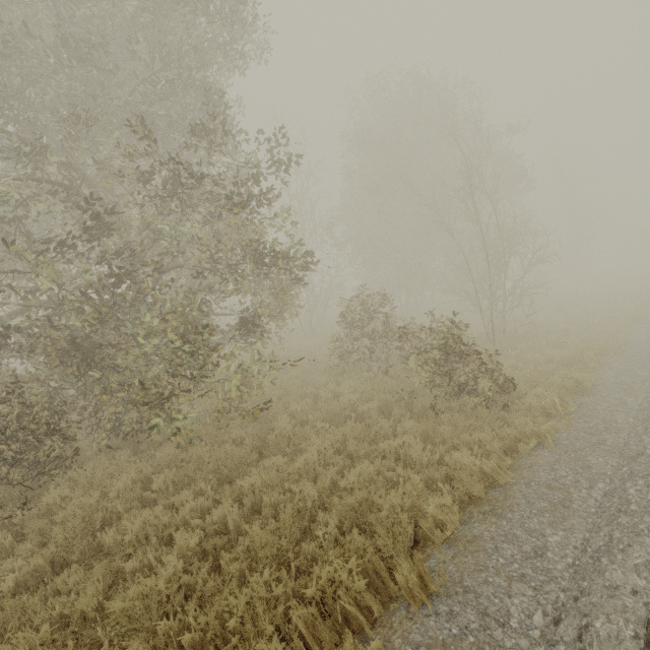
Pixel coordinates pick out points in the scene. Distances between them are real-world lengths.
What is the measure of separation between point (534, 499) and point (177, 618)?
15.1 ft

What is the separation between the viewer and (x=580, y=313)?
1784cm

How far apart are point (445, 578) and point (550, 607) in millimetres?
927

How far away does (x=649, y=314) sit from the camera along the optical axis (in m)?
14.9

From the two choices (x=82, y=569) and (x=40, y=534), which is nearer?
(x=82, y=569)

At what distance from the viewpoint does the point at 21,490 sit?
6254 millimetres

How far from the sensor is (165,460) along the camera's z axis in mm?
6785

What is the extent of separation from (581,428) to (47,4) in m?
15.5

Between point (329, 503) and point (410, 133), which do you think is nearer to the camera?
point (329, 503)

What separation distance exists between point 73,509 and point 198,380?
107 inches

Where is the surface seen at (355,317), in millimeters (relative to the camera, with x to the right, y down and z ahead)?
(1061, -261, 11133)

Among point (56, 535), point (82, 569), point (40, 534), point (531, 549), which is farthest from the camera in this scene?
point (40, 534)

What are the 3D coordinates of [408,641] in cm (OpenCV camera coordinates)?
(75, 285, 292)

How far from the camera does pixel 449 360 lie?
8.49 m

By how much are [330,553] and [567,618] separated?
2193 millimetres

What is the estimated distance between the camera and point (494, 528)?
13.2 ft

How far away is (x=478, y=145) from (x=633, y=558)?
26.3 metres

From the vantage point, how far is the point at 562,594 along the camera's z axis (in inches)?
123

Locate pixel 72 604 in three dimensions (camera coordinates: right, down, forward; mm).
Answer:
(-3173, 3518, 4086)

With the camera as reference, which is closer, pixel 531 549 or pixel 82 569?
pixel 531 549

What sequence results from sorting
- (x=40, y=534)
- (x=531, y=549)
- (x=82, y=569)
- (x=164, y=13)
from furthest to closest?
(x=164, y=13) > (x=40, y=534) > (x=82, y=569) > (x=531, y=549)

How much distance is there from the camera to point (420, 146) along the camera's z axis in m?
21.8

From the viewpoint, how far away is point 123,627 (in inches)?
152
